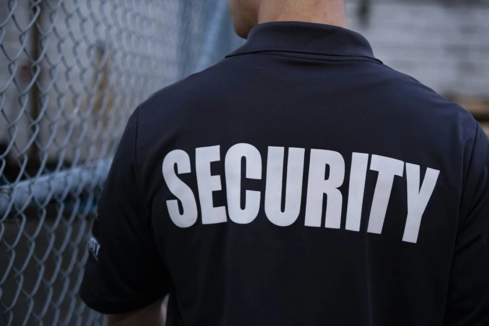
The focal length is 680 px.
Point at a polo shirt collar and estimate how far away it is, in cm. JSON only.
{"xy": [306, 39], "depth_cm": 80.7}
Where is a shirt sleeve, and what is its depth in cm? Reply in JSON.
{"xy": [123, 242], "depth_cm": 85.8}
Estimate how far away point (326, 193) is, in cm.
77.1
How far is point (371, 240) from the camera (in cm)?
77.4
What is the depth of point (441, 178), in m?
0.768
